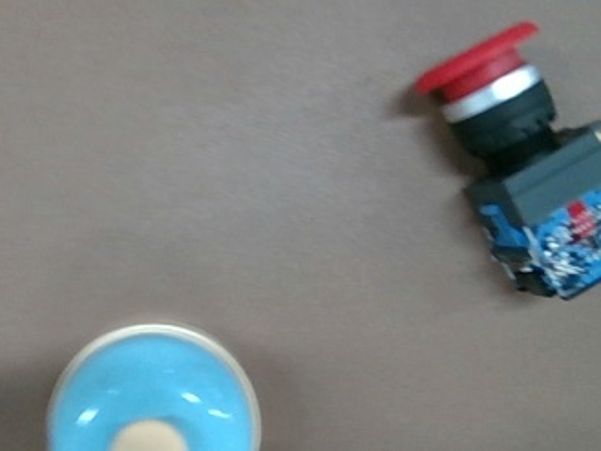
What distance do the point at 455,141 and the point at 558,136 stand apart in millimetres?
31

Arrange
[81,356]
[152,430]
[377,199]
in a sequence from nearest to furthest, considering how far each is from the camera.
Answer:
[152,430] < [81,356] < [377,199]

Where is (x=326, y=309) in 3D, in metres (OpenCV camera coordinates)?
(0.008, 0.027, 0.232)

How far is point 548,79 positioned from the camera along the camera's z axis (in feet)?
0.807

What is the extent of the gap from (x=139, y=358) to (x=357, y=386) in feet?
0.239

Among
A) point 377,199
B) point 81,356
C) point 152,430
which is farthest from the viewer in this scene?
point 377,199

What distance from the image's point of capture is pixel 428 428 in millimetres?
236

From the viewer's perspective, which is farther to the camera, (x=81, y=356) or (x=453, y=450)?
(x=453, y=450)

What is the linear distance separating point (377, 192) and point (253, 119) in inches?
1.84

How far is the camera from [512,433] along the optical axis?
240mm

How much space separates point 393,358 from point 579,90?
10.8cm

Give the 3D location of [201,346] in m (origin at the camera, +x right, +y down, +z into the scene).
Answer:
(-0.030, 0.036, 0.210)

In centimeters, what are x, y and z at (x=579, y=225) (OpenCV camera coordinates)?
(7.9, 0.0, 21.4)

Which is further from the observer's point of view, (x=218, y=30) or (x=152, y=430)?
(x=218, y=30)

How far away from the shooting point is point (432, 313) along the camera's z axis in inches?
9.34

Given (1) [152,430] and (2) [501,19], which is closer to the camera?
(1) [152,430]

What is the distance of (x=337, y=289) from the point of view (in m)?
0.233

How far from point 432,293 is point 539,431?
0.187 ft

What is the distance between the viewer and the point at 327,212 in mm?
233

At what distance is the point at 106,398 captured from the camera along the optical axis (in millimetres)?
194

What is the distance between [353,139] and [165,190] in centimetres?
6.3

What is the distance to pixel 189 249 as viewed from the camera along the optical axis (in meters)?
0.225

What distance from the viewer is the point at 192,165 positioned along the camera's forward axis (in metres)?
0.226
